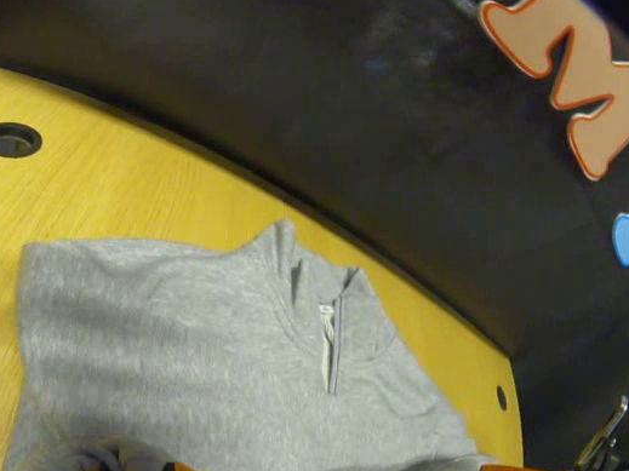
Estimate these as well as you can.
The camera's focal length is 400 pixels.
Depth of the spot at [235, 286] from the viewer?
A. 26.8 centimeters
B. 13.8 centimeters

A. 26.8 centimeters

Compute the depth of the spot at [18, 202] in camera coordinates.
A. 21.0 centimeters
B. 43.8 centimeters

A. 21.0 centimeters

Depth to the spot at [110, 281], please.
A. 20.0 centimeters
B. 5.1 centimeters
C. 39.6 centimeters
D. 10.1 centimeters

A. 20.0 centimeters

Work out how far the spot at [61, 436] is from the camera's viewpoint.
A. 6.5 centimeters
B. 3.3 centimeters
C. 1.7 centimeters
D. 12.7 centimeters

D. 12.7 centimeters

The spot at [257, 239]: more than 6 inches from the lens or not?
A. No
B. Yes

B. Yes

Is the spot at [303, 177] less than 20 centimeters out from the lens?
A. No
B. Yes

A. No

